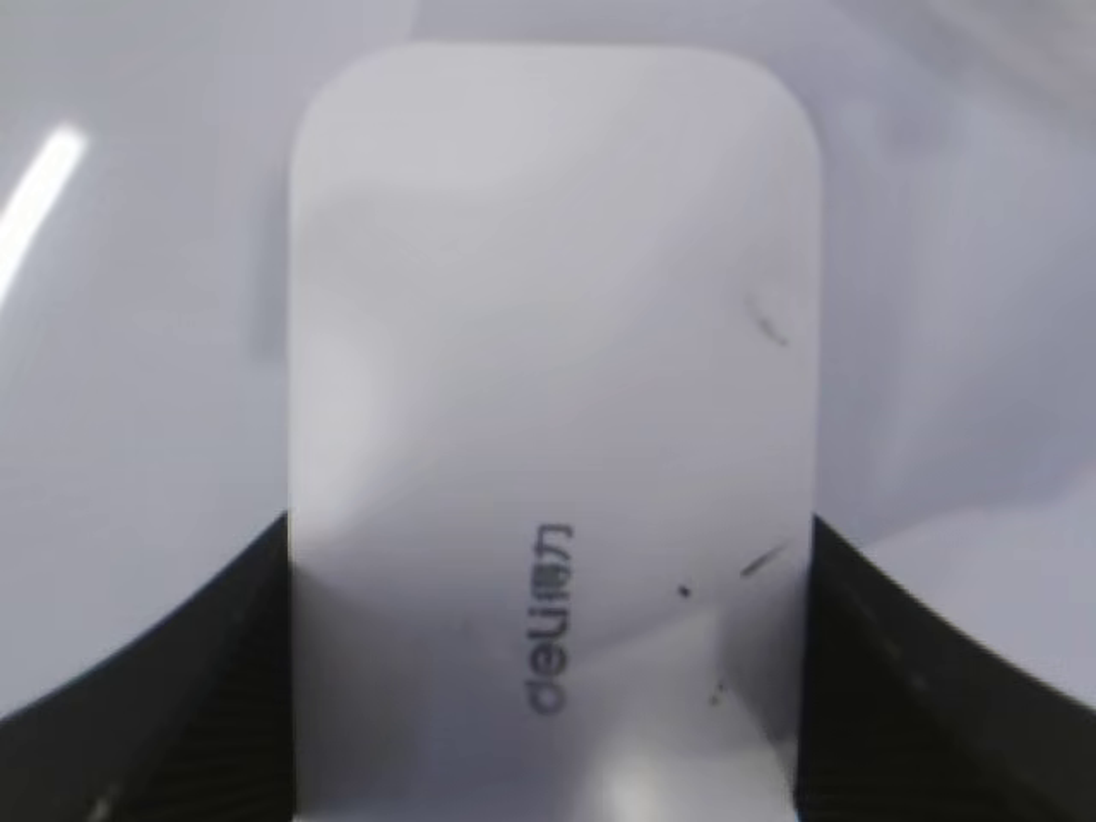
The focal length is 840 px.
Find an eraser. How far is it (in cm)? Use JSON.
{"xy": [548, 428], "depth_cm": 9.5}
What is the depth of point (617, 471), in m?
0.096
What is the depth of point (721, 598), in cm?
9.7
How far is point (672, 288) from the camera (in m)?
0.095
